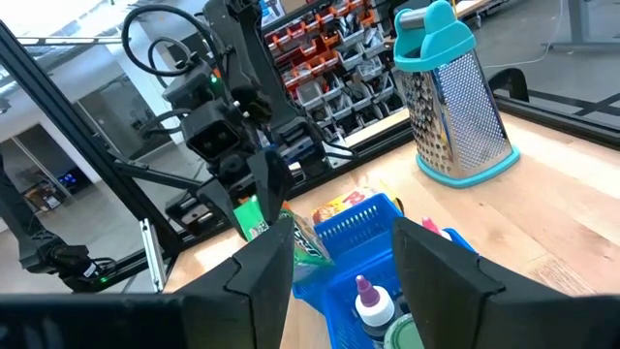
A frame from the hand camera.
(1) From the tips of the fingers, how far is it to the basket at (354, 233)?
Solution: 0.33 m
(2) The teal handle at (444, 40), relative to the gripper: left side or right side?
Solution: right
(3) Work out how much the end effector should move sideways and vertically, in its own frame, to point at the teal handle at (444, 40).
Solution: 0.15 m right and 0.08 m up
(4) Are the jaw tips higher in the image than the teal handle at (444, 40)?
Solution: no
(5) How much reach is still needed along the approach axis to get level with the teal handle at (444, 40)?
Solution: 0.32 m
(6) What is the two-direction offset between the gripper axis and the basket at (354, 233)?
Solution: 0.05 m right and 0.17 m down
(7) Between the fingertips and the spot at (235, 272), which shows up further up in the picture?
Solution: the fingertips
